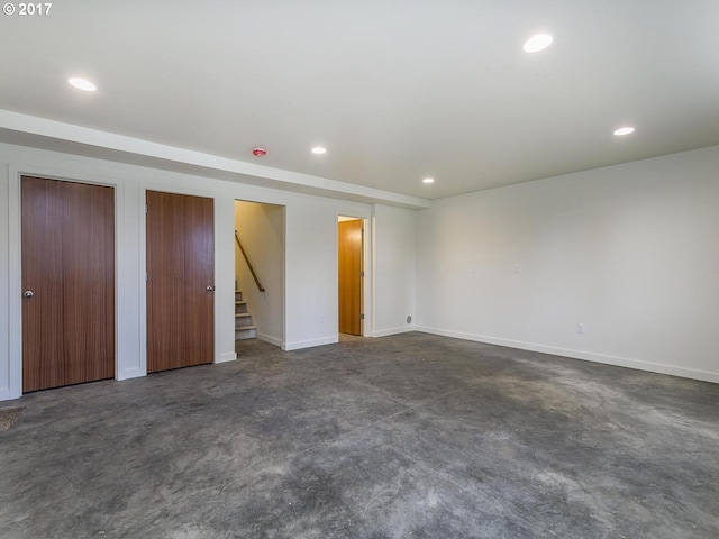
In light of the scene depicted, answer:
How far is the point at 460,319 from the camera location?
6.09m

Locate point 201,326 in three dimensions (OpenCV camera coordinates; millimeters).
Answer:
(-2028, 729, 4441)

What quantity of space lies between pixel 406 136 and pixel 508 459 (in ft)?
9.29

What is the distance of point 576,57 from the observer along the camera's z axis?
2.14m

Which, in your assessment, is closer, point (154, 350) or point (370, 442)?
point (370, 442)

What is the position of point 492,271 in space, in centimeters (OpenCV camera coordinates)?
(218, 3, 565)

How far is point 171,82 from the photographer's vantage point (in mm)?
2424

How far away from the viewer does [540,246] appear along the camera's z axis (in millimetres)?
5102

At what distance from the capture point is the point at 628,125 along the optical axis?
3.16 metres

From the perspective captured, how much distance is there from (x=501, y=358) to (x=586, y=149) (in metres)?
2.76

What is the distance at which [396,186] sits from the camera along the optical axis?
5.48 meters

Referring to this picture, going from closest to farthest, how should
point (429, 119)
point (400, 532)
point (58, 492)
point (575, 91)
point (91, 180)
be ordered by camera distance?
point (400, 532), point (58, 492), point (575, 91), point (429, 119), point (91, 180)

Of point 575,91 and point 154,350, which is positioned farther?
point 154,350

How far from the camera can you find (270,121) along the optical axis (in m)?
3.07

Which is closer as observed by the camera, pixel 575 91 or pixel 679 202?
pixel 575 91

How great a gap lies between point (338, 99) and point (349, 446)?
2.55 m

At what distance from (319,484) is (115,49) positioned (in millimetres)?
2824

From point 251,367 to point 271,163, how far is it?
2.56 m

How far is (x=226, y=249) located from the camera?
4629mm

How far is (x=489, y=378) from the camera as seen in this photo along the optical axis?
3.86 m

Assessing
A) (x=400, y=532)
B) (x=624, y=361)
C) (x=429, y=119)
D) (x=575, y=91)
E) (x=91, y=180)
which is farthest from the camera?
(x=624, y=361)

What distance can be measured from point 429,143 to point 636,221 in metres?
2.86

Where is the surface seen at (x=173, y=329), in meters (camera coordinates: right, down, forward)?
(-2.27, 0.73, 4.22)
